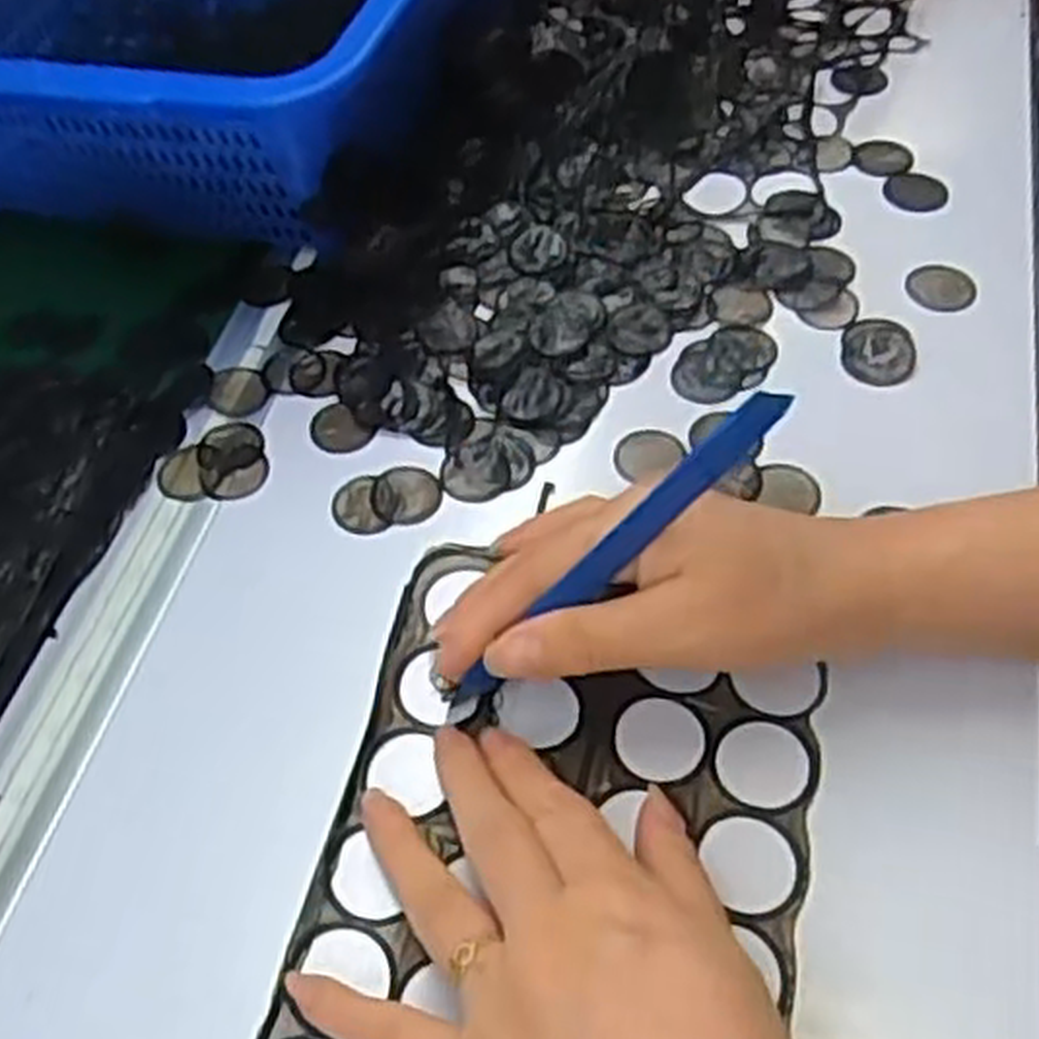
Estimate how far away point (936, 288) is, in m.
0.51
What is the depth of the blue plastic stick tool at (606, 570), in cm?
36.5
